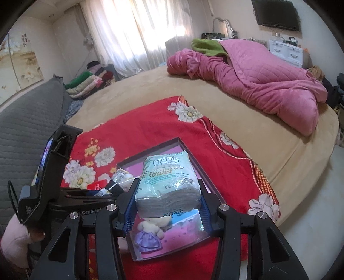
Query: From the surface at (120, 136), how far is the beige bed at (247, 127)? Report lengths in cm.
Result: 52.6
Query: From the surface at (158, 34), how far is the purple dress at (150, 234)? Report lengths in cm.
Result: 307.9
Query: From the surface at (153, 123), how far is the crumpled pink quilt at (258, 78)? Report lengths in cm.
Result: 55.6
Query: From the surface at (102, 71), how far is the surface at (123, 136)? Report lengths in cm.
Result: 222.2
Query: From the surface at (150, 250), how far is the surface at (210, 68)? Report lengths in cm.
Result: 91.5
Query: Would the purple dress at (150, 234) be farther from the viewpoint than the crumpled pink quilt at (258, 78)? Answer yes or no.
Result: no
